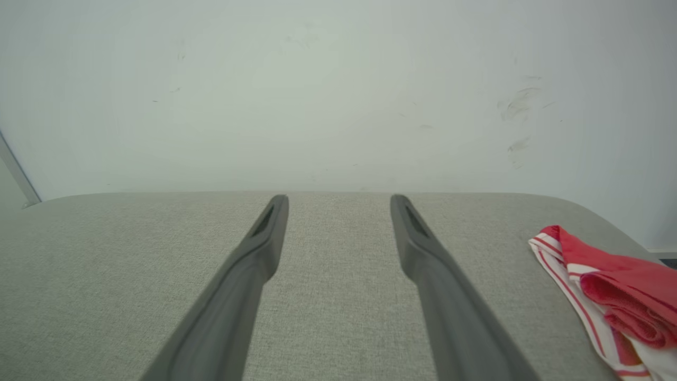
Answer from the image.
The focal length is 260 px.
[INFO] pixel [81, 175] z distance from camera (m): 0.760
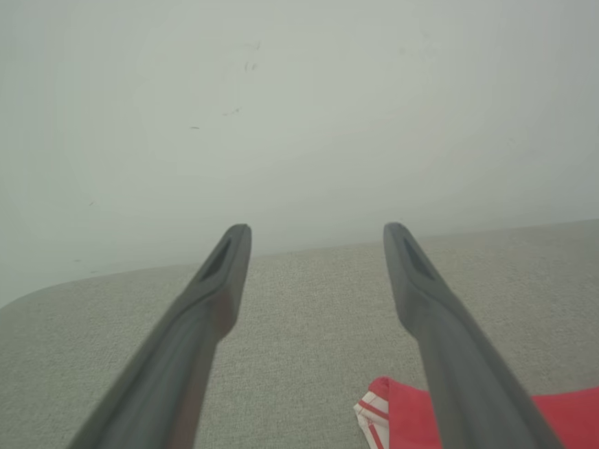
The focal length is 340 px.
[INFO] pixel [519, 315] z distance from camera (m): 0.306
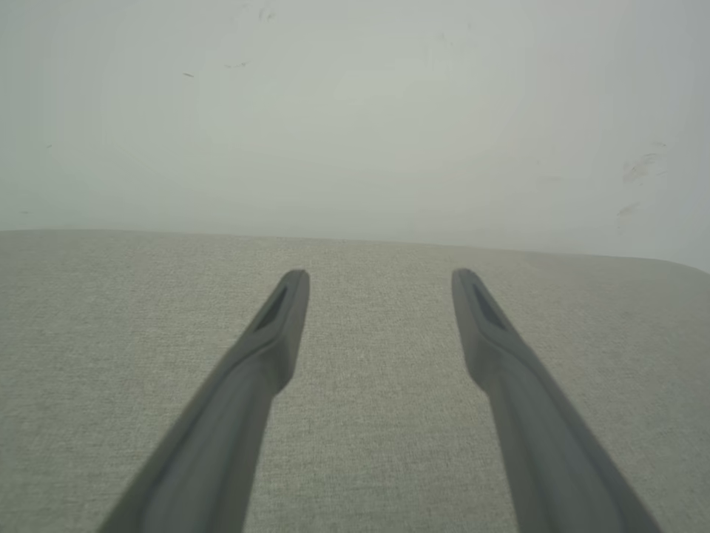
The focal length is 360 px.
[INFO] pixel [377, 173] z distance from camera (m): 0.621
